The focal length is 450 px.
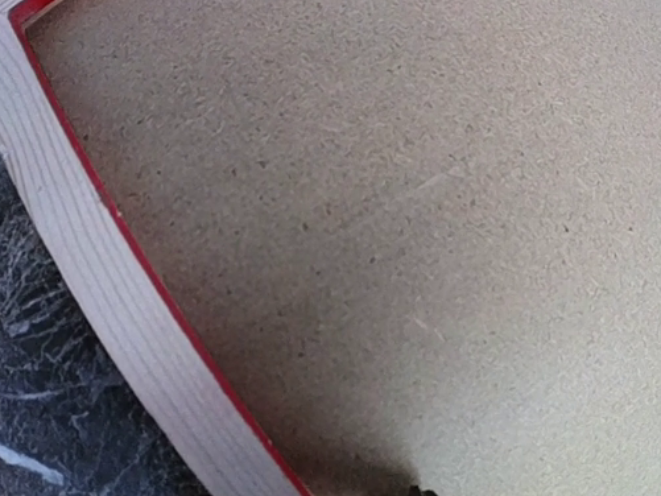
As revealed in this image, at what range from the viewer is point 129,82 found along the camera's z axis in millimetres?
95

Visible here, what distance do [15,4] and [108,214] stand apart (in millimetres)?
61

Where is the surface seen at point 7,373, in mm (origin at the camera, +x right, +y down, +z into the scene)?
(-81, 31, 90)

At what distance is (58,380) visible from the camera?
92 millimetres

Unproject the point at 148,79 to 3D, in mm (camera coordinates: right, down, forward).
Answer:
(-42, -40, 96)

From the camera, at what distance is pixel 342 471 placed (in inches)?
3.69

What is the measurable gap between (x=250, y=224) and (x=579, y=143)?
0.08m

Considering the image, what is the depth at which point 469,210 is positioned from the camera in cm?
9.8

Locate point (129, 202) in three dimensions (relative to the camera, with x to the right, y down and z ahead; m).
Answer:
(-0.044, -0.010, 0.093)

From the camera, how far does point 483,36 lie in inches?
3.95

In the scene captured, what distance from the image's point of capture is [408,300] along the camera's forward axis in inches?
3.78

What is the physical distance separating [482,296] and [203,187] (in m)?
0.07

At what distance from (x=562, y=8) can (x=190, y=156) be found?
106 millimetres

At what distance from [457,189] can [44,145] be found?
9.0 centimetres

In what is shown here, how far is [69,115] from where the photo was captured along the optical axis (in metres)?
0.09

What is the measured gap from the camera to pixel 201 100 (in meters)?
0.10

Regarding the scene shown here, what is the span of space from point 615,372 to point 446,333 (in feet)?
0.17

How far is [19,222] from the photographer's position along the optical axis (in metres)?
0.09
